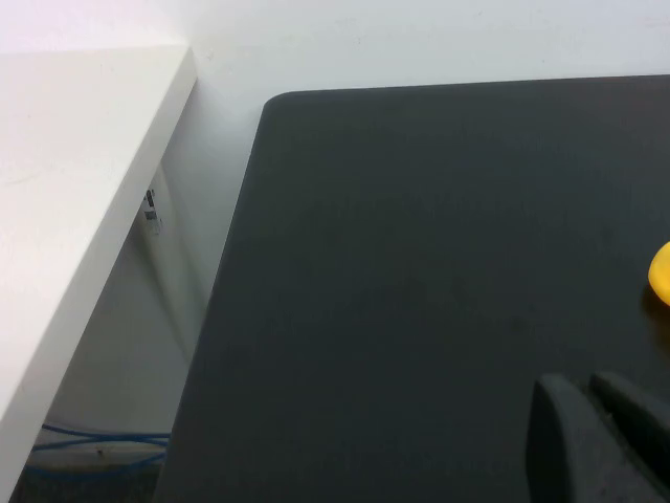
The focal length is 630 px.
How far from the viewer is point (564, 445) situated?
0.093m

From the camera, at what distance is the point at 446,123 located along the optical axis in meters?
0.628

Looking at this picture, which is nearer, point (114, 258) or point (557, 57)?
point (114, 258)

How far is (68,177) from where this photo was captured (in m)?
0.517

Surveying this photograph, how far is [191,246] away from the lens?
0.858 m

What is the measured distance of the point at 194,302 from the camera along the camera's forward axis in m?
0.870

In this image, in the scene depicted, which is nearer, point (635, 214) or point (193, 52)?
point (635, 214)

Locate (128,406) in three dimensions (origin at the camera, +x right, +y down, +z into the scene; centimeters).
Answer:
(-35.5, 25.2, 108.7)

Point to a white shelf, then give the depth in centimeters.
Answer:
(73,189), 50.4 centimeters

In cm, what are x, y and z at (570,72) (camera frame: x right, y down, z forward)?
(24.8, -19.7, 68.6)

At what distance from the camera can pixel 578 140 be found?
23.11 inches

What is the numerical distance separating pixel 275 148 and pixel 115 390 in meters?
0.632

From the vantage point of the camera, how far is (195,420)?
376 mm

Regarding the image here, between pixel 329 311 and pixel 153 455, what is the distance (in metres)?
0.910

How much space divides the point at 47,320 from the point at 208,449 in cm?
13.1

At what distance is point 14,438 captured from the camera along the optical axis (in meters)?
0.350

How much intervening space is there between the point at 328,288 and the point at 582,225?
20.4cm
